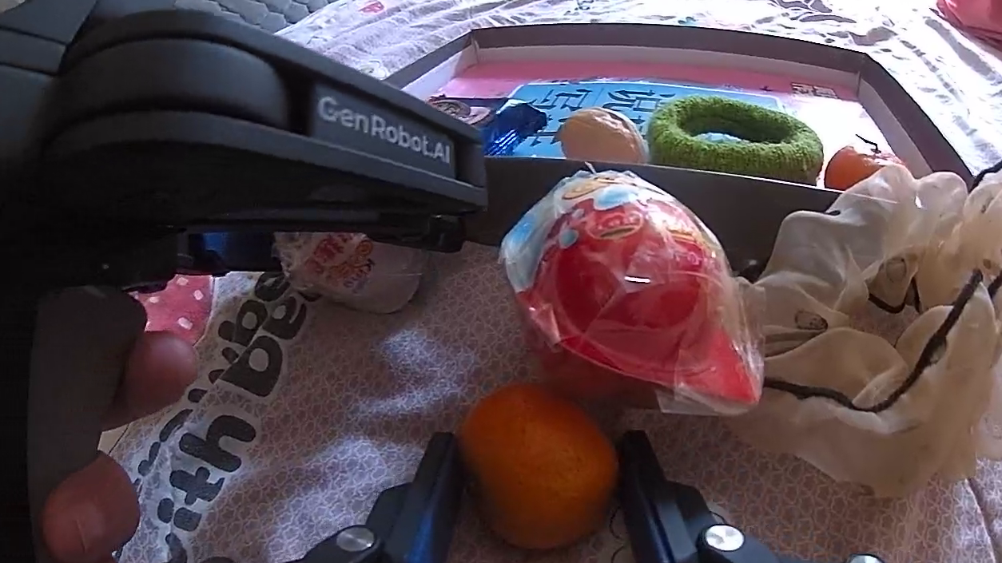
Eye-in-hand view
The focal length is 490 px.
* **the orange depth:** 10 centimetres.
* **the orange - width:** 3 centimetres.
